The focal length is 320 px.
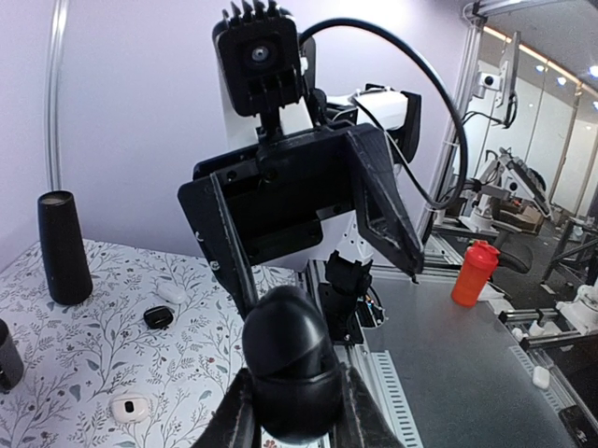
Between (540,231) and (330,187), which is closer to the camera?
(330,187)

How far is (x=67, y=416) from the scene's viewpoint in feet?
1.01

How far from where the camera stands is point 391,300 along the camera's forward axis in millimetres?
732

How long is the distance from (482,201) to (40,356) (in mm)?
1560

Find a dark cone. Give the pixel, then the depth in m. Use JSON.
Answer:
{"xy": [64, 246], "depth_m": 0.466}

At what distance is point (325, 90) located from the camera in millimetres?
670

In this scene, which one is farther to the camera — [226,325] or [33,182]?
[33,182]

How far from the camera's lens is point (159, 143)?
0.70 metres

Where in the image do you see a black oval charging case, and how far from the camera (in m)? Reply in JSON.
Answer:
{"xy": [291, 358], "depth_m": 0.070}

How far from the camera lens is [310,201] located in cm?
19.7

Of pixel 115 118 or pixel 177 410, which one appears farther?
pixel 115 118

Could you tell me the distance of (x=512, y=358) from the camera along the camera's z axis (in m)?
0.56

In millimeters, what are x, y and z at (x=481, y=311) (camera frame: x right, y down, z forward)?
(496, 245, 730)

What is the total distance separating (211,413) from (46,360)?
0.29m

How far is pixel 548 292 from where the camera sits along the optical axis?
7.872 feet

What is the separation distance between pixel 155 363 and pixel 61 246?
0.873ft

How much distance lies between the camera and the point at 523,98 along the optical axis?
3.31 m

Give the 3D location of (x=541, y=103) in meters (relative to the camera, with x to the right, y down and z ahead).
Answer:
(3.414, -1.627, 3.317)

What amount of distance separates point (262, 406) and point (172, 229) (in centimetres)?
78.4
